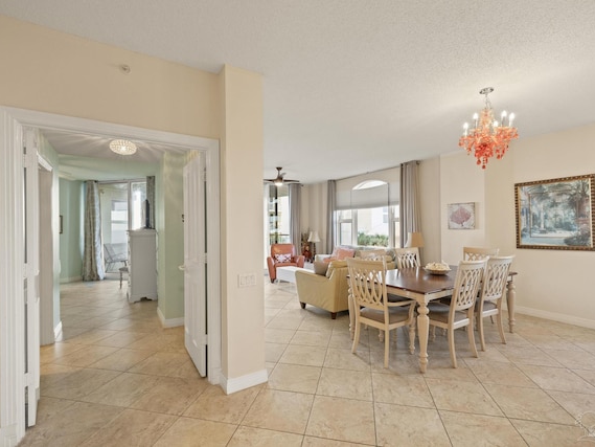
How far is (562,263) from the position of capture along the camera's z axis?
402 cm

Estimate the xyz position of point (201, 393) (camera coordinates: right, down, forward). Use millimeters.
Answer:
(-793, 1396, 2375)

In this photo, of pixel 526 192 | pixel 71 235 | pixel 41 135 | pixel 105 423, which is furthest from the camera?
pixel 71 235

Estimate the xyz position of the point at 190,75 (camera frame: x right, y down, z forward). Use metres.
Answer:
(-0.91, -1.25, 2.45)

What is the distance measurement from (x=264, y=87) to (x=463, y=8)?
168cm

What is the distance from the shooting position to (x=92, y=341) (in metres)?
3.44

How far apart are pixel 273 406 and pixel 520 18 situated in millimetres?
3179

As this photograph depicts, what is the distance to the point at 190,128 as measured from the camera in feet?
7.96

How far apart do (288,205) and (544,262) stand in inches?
260

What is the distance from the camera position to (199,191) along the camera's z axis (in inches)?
103

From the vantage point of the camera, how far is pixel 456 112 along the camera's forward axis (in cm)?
339

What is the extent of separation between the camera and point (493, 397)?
7.50 feet

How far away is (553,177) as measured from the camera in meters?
4.07

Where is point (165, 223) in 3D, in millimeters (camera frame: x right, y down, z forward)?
(-1840, 0, 4030)

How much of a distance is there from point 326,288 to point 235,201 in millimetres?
2361

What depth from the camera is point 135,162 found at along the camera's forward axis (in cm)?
541

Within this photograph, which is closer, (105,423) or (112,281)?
(105,423)

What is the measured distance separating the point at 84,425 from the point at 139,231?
3645 mm

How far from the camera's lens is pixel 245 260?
245 cm

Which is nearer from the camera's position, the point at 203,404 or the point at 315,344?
the point at 203,404

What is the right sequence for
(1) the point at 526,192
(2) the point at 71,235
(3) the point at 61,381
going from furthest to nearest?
(2) the point at 71,235 → (1) the point at 526,192 → (3) the point at 61,381

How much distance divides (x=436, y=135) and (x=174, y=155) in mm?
3831

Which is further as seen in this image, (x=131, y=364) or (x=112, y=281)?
(x=112, y=281)
